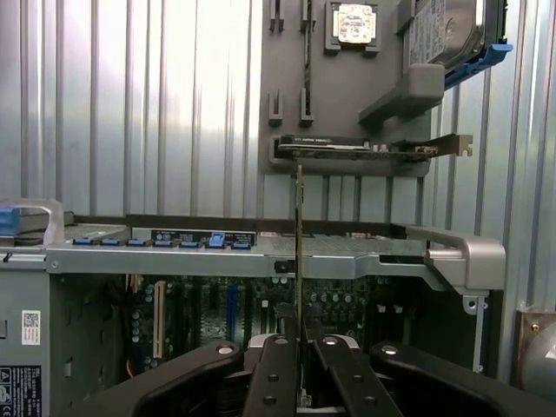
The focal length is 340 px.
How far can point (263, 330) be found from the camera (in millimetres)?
401

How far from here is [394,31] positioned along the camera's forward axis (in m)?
0.41

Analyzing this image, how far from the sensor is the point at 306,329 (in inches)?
4.88

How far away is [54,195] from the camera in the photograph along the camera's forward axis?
39.8cm

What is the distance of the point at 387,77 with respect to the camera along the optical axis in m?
0.41

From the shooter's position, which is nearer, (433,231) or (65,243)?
(65,243)

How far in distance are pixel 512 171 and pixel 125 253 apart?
0.46 m

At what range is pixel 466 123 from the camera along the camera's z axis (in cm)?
42.7

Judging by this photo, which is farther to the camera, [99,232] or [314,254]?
[99,232]

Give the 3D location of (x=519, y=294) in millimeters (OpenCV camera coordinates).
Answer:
(316, 107, 441)

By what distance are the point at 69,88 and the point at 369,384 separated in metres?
0.45

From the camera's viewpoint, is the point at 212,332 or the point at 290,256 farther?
the point at 212,332

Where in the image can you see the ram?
[299,242]

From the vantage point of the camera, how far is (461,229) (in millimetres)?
432

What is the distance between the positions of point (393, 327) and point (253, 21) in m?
0.41

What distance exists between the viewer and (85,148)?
1.309ft

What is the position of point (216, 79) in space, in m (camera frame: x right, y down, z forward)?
(-0.072, -0.159, 0.406)

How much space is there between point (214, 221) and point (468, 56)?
295 mm
